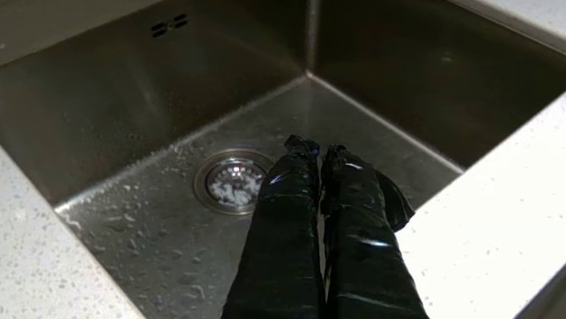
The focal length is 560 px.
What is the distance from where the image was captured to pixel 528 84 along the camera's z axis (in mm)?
641

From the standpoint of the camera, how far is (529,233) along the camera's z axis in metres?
0.401

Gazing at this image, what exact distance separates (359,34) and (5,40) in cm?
44.5

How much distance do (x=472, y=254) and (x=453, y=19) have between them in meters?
0.375

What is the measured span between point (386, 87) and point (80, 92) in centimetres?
40.5

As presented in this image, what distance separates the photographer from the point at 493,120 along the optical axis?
0.690 meters

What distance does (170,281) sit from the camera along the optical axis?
0.606 m

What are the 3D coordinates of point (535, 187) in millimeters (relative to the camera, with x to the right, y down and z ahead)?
(191, 22, 434)

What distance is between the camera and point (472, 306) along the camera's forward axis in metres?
0.354

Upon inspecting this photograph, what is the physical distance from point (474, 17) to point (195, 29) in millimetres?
325

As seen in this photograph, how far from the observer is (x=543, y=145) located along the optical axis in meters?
0.469

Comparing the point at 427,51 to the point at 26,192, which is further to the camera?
the point at 427,51

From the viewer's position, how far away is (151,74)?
682 mm

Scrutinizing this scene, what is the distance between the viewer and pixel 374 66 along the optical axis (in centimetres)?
79.4

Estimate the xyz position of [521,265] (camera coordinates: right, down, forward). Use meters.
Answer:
(0.160, 0.072, 0.380)

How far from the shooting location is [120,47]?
2.080 ft

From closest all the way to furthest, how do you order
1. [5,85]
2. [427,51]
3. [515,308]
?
1. [515,308]
2. [5,85]
3. [427,51]

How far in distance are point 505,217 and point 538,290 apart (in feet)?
0.207

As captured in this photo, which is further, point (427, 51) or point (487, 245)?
point (427, 51)

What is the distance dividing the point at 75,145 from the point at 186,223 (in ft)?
0.516

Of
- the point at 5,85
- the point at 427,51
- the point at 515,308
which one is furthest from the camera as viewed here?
the point at 427,51

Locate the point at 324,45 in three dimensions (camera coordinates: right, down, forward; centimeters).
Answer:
(5.9, -16.4, 84.4)
